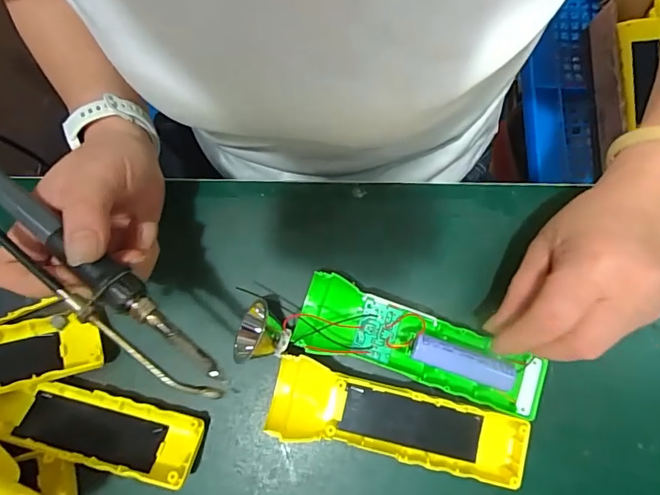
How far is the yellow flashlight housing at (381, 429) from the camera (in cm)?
29.8
